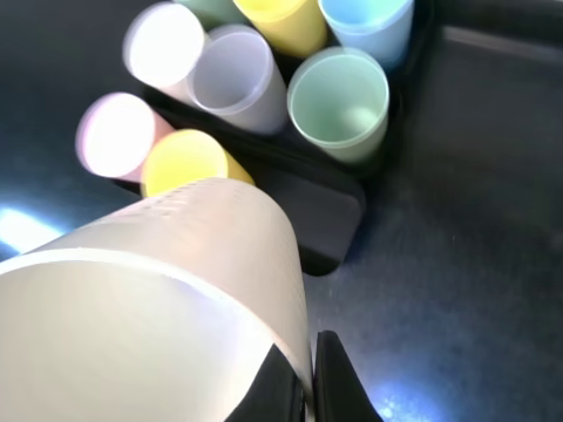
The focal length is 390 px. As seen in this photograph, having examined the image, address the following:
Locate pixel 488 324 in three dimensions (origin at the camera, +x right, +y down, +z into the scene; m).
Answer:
(0.170, 0.093, 0.303)

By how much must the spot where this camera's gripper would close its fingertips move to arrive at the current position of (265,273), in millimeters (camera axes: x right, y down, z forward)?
(-11, -20, 0)

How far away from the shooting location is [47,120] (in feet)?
1.63

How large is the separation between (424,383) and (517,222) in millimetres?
157

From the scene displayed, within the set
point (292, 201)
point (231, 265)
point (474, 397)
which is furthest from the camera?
point (292, 201)

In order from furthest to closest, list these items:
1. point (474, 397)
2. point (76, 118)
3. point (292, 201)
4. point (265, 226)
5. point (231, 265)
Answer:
point (76, 118), point (292, 201), point (474, 397), point (265, 226), point (231, 265)

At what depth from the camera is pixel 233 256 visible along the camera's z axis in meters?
0.09

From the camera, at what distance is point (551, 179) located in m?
0.31

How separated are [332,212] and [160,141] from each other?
0.551ft

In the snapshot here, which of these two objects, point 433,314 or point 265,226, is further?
point 433,314

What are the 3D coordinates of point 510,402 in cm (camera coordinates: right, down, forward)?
(18.1, 15.2, 28.8)

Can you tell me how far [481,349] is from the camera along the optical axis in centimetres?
30.2

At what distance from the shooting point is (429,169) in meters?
0.34

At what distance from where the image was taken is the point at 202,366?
0.14 metres

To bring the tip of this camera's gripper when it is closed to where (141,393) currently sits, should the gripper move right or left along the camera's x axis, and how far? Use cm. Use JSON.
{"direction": "left", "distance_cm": 5.3}

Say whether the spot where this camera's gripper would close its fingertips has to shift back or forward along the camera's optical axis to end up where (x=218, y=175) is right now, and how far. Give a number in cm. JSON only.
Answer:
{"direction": "forward", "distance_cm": 21.1}

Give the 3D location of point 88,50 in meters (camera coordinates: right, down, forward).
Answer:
(-0.240, -0.200, 0.495)

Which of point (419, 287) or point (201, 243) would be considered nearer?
point (201, 243)

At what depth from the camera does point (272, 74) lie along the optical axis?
1.032ft

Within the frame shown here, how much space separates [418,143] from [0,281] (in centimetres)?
32.6

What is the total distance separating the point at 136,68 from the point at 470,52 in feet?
1.00

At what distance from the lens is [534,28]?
32.2cm

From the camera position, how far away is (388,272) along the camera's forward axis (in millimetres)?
336

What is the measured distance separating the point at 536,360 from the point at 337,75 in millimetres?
277

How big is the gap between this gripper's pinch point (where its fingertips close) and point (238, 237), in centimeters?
3.5

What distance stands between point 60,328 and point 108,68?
0.44 meters
